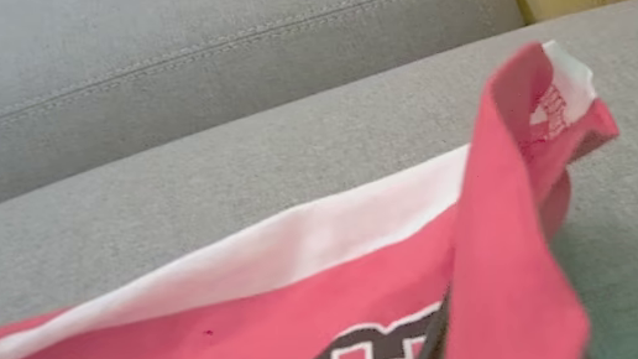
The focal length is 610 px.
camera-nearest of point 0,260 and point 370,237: point 370,237
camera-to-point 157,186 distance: 0.297 metres
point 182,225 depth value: 0.258 metres
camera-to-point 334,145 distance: 0.272 metres
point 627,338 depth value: 0.144 metres
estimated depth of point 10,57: 0.505 metres
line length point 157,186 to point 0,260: 0.063 metres
